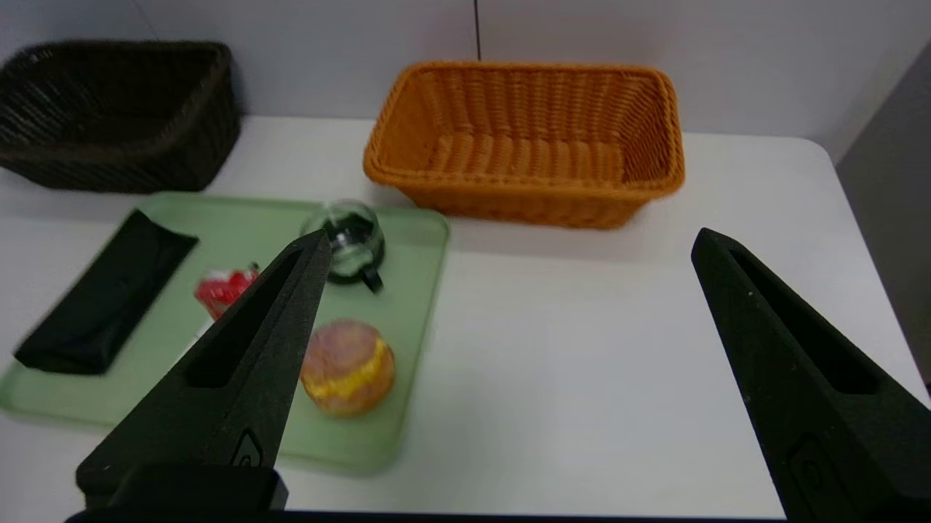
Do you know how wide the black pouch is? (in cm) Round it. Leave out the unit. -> 7
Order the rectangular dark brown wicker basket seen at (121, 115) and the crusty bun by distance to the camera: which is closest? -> crusty bun
